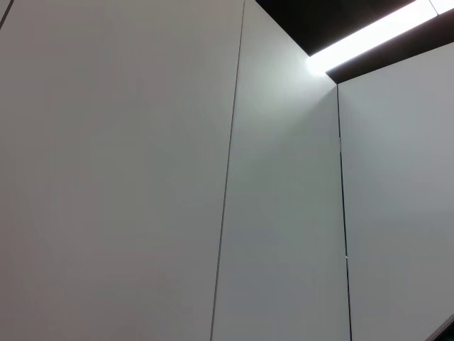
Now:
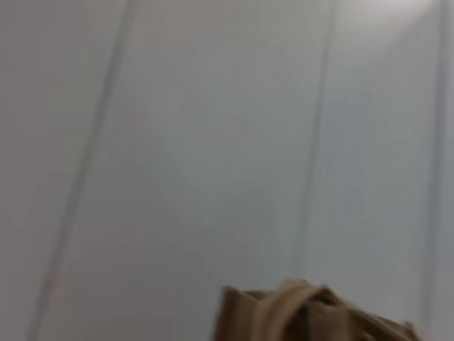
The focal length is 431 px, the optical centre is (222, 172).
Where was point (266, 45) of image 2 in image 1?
[175, 117]
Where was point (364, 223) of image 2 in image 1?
[283, 328]
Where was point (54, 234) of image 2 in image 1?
out of view
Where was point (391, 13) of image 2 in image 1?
[300, 103]
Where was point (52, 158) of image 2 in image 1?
out of view
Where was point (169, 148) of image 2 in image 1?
[42, 232]
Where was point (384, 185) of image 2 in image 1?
[302, 281]
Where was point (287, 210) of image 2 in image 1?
[196, 315]
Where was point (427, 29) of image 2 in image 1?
[333, 122]
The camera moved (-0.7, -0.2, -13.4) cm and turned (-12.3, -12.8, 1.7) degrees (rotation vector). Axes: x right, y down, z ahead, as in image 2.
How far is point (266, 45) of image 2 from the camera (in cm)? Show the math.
Match in image 1: (175, 117)
Lens distortion: small
With the camera's turn undone = (175, 117) rotated by (12.3, 12.8, -1.7) degrees = (269, 18)
Parallax in y = 18 - 45 = -27 px
Pixels from centre = 18 - 172 = -154 px
Depth = (focal length · move down - pixels from centre · move ahead) / parallax = (431 · (-0.2) - (-154) · (-13.4)) / (-27) = (-86.2 - 2063.6) / (-27) = -2149.8 / (-27) = 79.6 cm
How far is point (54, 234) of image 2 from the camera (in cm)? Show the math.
Match in image 1: out of view, so can't triangulate
Depth ≈ 56.9 cm
